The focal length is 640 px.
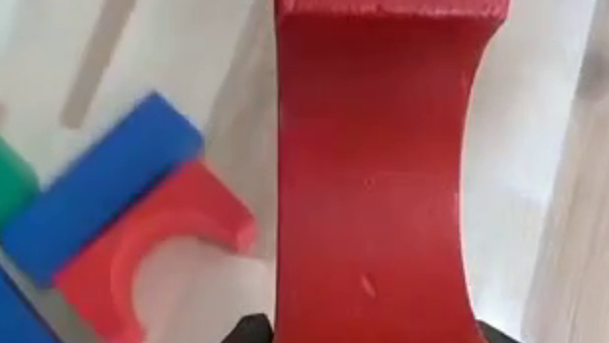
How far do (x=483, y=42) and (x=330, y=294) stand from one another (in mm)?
40

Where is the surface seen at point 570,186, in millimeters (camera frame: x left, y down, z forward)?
(-103, 6, 247)

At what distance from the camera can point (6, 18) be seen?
255 mm

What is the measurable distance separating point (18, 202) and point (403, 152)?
0.166 meters

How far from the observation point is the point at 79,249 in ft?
0.696

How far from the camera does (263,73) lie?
0.835ft

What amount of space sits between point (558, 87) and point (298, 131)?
19.4 centimetres

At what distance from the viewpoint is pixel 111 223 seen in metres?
0.216

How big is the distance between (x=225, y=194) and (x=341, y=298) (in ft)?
0.405

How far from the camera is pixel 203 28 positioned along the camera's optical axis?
25.9 centimetres

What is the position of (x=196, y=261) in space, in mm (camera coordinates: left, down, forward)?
(39, 32, 229)

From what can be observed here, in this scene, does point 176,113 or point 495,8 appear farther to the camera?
point 176,113

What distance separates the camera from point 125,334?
0.631 ft

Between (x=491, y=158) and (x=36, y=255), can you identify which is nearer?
(x=36, y=255)

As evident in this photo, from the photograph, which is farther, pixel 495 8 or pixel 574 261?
pixel 574 261

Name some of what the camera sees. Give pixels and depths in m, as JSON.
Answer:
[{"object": "red arch block", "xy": [383, 174], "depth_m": 0.097}]

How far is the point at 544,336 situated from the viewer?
0.748ft

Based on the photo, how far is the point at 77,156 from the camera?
223mm
